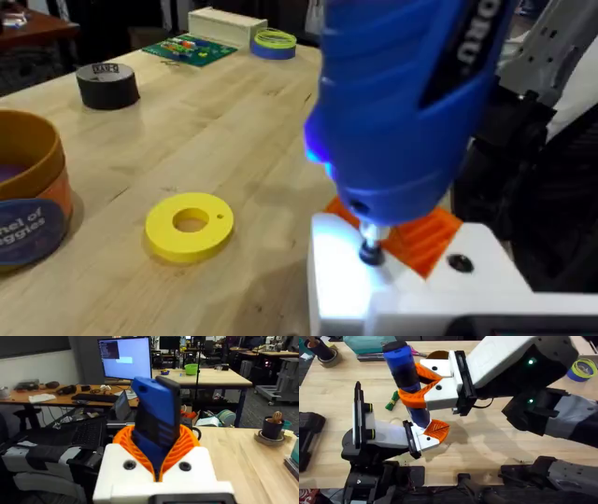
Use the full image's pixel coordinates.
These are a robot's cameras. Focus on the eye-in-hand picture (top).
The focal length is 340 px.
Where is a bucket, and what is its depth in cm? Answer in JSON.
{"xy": [28, 200], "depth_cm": 27.3}
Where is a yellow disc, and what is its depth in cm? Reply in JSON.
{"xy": [190, 224], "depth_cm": 37.2}
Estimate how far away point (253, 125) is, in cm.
57.2
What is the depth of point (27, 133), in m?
0.341
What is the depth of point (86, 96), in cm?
54.2
